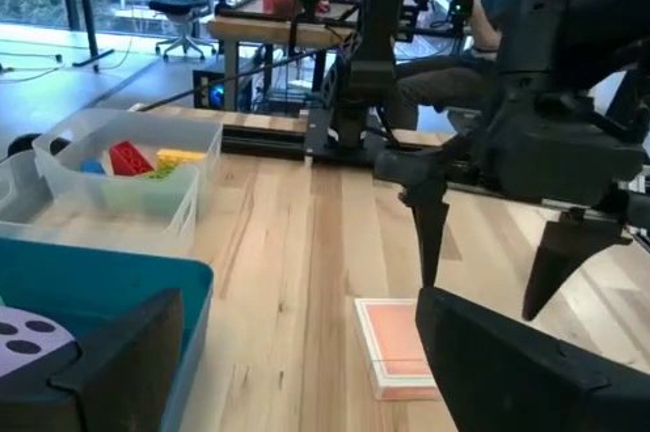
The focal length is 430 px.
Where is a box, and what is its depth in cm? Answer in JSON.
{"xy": [389, 339], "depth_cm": 33.8}
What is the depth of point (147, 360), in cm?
8.1
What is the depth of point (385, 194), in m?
0.58
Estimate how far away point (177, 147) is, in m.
0.59
